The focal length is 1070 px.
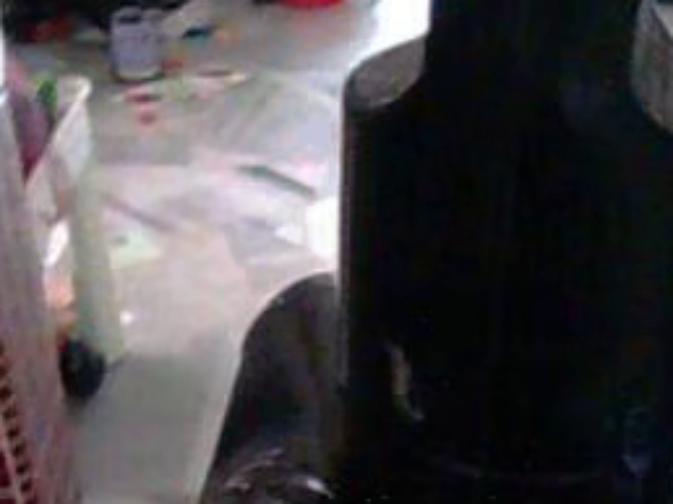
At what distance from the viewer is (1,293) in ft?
2.764

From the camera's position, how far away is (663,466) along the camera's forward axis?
66 mm

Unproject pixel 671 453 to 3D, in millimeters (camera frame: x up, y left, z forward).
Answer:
(-13, -22, 66)

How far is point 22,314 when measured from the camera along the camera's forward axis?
0.903 metres

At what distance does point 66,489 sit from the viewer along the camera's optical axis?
1013mm

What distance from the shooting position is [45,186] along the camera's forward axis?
3.713 ft

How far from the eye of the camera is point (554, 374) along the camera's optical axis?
2.37 inches

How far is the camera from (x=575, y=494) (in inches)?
2.50

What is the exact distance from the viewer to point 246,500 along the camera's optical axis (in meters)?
0.070

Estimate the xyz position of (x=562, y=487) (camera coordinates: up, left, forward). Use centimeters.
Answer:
(-1.4, -1.4, 6.3)

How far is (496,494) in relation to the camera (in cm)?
6.3
